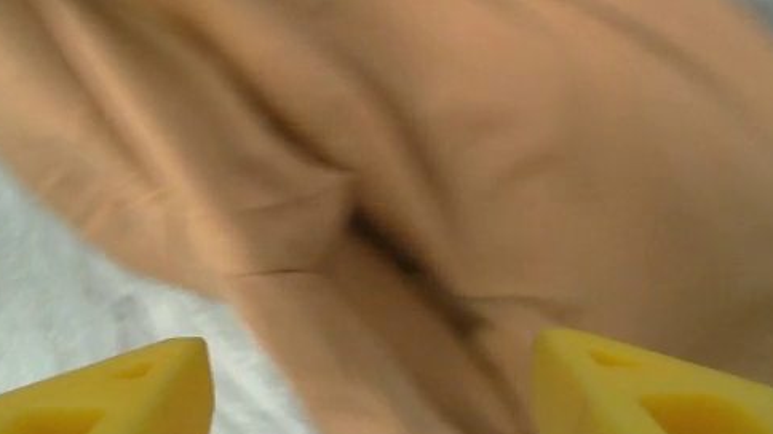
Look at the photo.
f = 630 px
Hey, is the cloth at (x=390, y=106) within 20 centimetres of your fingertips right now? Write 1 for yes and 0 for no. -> 1
